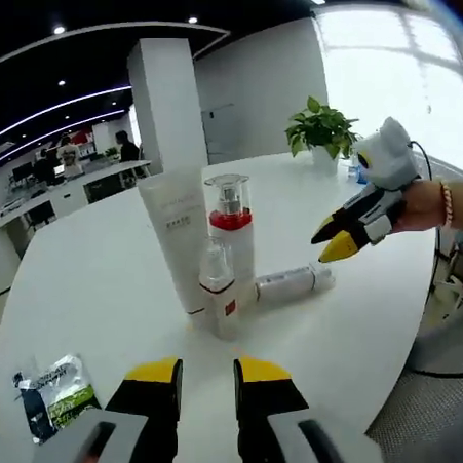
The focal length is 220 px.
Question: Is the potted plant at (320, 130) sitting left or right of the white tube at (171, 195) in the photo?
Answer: Right.

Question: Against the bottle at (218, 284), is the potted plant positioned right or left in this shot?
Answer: Right.

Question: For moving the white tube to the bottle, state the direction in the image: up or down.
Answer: Down.

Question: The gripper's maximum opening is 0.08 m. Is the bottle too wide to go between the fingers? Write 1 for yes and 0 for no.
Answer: 0

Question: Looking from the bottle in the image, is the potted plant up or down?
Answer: Up.

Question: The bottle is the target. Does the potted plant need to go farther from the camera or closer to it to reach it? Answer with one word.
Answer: Closer.

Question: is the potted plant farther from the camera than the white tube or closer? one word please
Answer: Farther.

